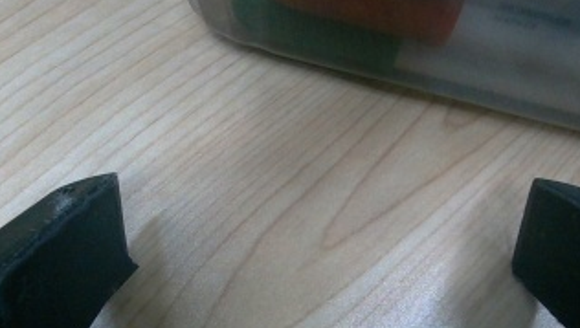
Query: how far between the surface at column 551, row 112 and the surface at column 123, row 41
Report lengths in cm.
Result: Around 13.0 cm, point to point.
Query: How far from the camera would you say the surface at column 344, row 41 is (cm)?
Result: The surface at column 344, row 41 sits about 11.2 cm away.
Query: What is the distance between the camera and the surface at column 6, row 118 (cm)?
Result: 11.3 cm from the camera.
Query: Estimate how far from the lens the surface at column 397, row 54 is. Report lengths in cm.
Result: 11.0 cm from the camera.
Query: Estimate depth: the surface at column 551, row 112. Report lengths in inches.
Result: I'd say 4.5 in.
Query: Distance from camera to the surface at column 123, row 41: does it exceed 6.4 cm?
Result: Yes
